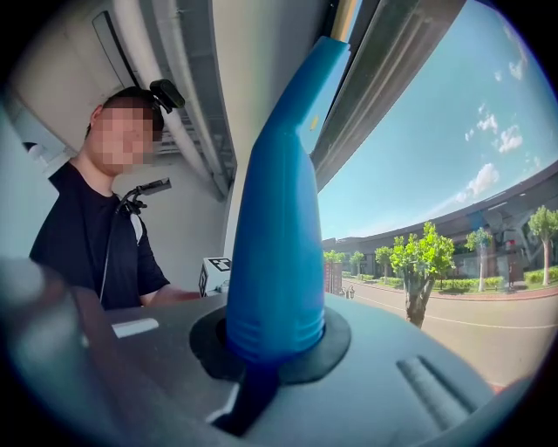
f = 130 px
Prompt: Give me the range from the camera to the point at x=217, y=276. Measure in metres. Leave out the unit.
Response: 0.195

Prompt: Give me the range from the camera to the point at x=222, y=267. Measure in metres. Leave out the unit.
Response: 0.223

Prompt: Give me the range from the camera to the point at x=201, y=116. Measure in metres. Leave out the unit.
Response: 0.578

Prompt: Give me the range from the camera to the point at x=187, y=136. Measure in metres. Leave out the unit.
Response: 0.764

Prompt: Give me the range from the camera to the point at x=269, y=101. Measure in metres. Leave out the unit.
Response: 0.389

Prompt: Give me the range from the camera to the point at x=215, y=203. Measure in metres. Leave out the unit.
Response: 1.838

